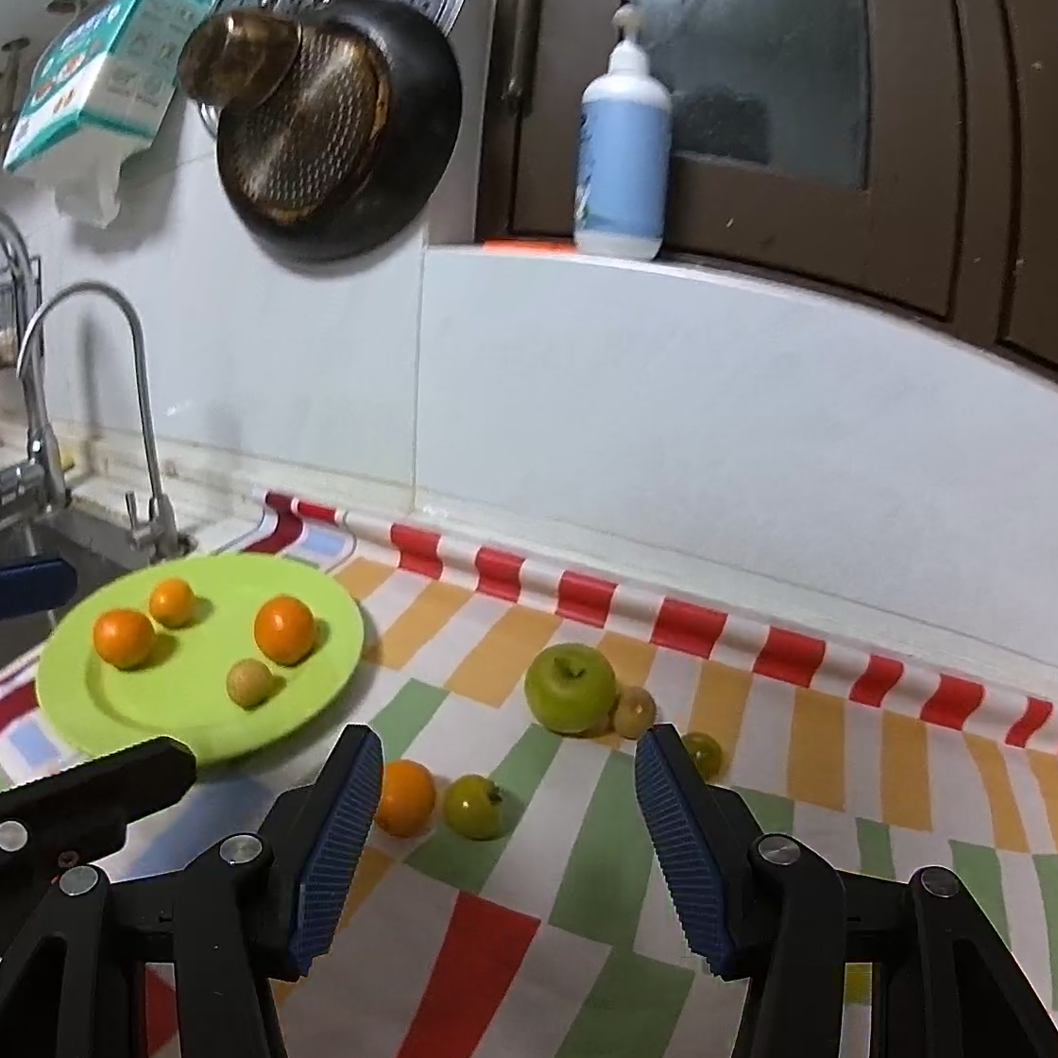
1. what is distance of the small tan fruit at (250, 682) to the camera
Measure in inches. Digits only.
11.5
2. Identify whichever of the green tomato at (470, 806) and the orange at (281, 627) lies farther from the camera.
orange
3. Determine whether the green tomato at (470, 806) is narrower than 0.5 inches. Return a boolean.
false
